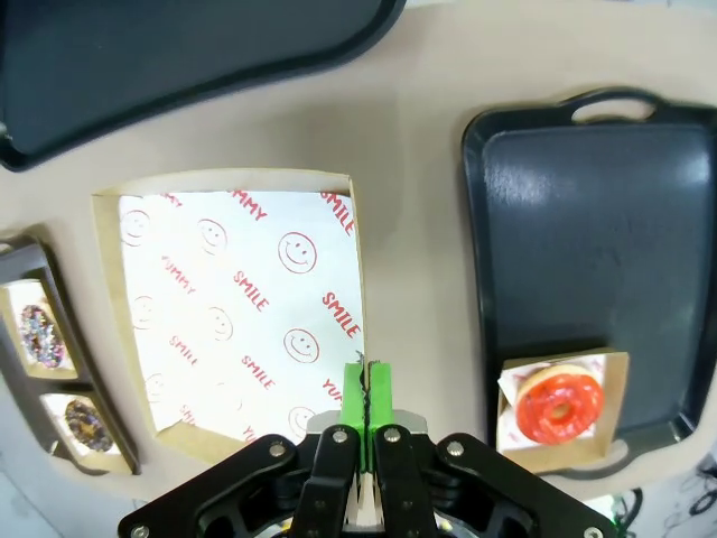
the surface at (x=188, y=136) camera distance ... 346 millimeters
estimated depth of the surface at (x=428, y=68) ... 302 millimeters
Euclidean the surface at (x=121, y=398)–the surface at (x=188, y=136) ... 373 millimeters
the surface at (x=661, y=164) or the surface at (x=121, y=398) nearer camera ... The surface at (x=661, y=164)
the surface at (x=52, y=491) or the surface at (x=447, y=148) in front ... The surface at (x=447, y=148)
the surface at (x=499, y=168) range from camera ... 319 millimeters
